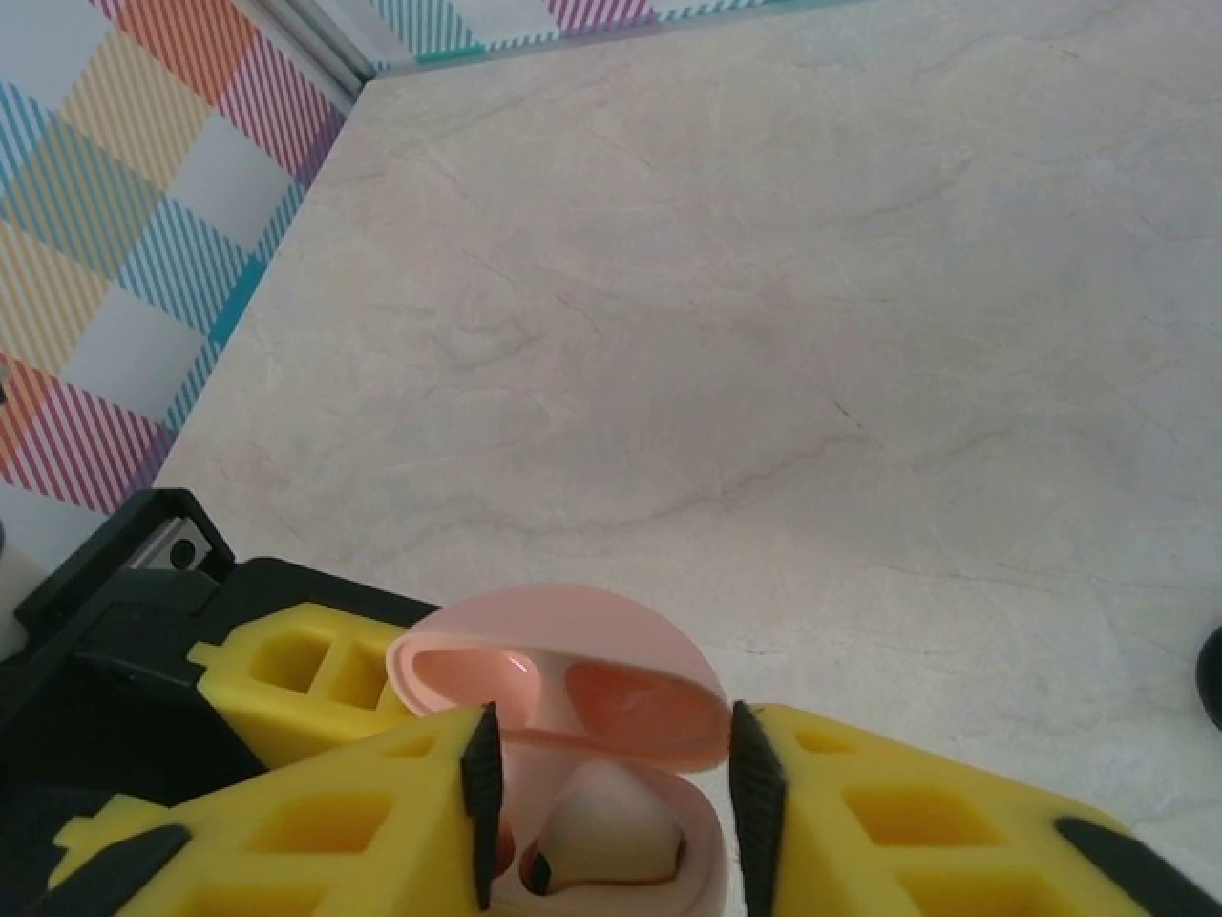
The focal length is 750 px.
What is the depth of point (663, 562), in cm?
35.4
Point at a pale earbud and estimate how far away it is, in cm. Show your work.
Location: (608, 831)
Edges: (542, 830), (673, 817)
Apparent size = √((673 - 542)² + (830 - 817)²) = 132 px
Actual size ≈ 1.6 cm
Distance from the camera = focal length · actual size / apparent size = 750 · 1.6 / 132 = 9.1 cm
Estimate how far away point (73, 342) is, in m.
0.59
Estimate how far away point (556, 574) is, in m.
0.38
